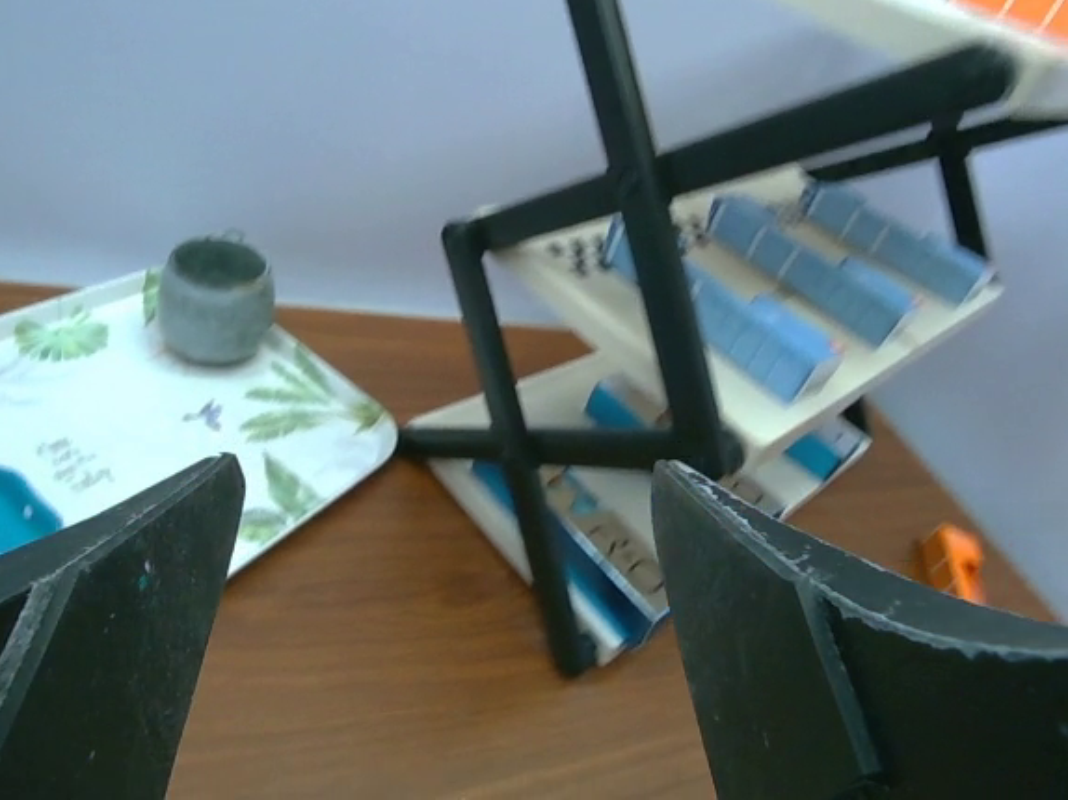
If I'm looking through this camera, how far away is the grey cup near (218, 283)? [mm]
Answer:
592 mm.
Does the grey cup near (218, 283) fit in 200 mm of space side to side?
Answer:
Yep.
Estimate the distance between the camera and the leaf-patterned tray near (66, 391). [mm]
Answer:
559 mm.
